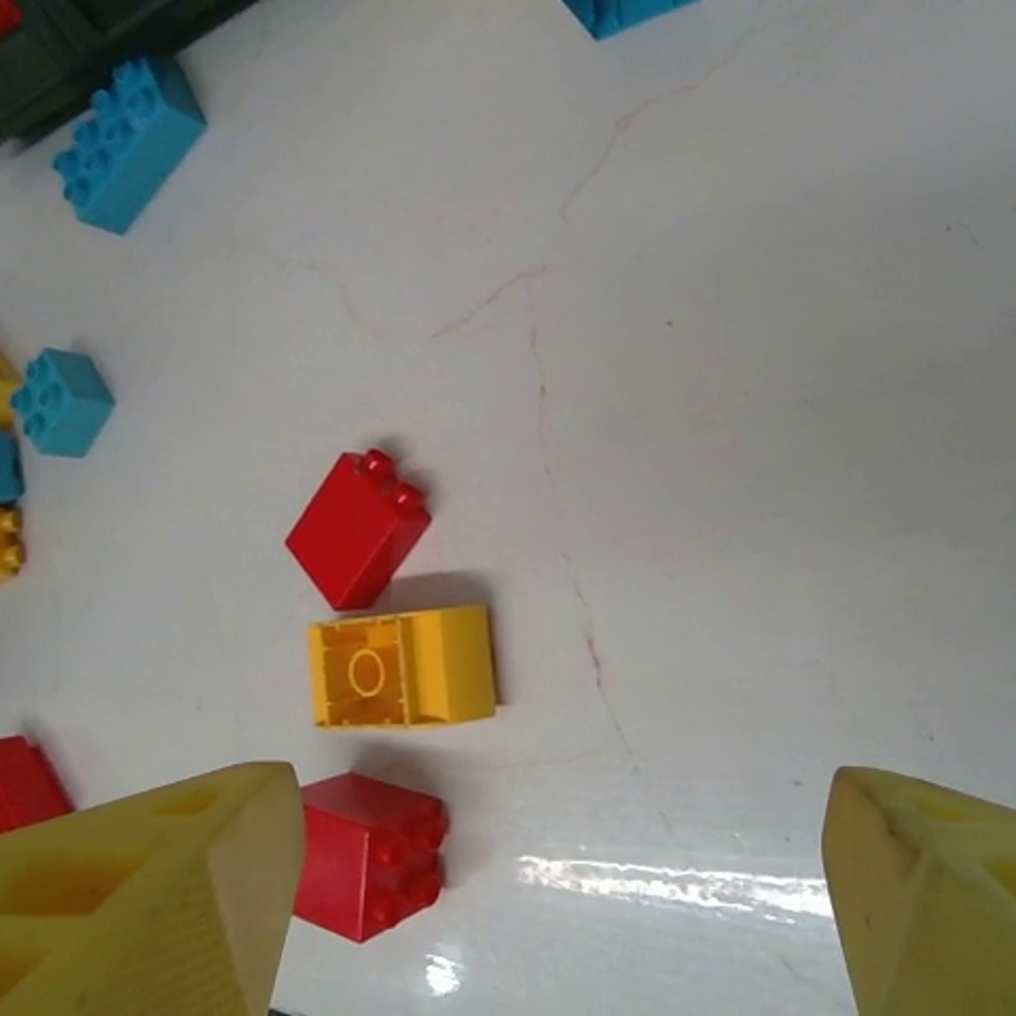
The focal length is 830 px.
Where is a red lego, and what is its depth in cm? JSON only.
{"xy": [375, 835], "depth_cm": 22.2}
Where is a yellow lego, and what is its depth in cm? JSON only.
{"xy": [418, 667], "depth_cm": 22.9}
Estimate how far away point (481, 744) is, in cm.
24.1
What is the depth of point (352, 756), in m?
0.266
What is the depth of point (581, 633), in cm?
22.6
